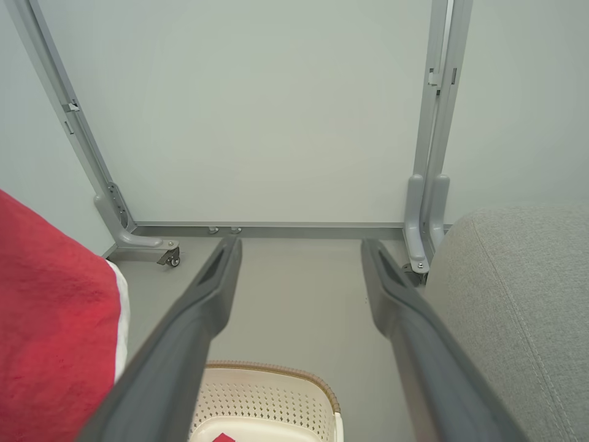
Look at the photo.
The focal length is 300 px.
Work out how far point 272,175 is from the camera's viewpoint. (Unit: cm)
89.0
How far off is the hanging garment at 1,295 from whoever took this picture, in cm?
16.9
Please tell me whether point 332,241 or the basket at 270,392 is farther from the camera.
point 332,241
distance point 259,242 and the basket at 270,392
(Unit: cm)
56.8
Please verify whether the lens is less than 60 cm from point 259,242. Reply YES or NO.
NO
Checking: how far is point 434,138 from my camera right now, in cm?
76.2
